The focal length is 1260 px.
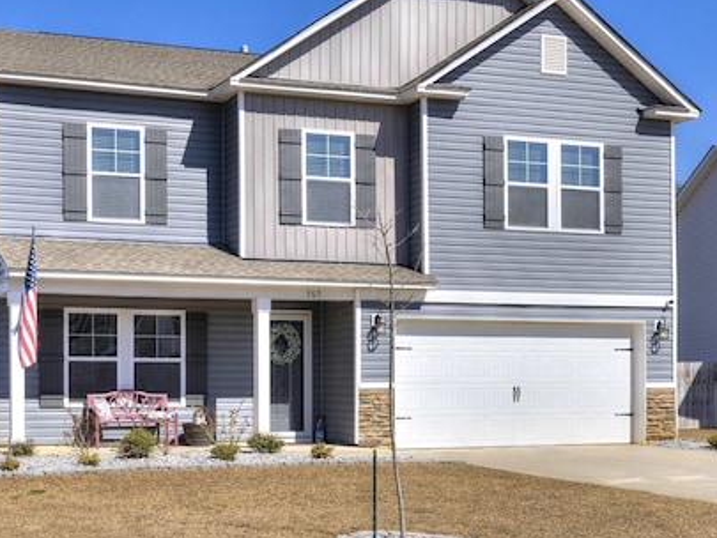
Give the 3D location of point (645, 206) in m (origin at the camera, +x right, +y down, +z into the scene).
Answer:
(4.85, -1.07, 21.50)

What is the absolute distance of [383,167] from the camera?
2036 centimetres

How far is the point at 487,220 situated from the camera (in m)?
20.3

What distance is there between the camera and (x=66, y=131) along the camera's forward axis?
18.8m

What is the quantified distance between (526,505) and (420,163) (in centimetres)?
806

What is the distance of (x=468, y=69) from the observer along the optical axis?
20.2 meters

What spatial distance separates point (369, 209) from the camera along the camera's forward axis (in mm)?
20047

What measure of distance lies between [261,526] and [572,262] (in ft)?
34.9

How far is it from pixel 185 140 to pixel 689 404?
13.5 meters

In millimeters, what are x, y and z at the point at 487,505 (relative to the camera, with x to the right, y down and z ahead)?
(1327, 2431, 13056)

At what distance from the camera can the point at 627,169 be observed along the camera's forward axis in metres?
21.3

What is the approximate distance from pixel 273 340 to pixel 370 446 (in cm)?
242

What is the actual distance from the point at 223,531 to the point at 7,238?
861 centimetres

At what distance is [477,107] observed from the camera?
20254mm

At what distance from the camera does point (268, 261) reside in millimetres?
19410

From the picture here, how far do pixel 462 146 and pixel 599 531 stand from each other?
31.9ft

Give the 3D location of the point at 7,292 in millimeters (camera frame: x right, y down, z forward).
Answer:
(-4810, 329, 17051)

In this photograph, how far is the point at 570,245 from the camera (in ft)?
68.4
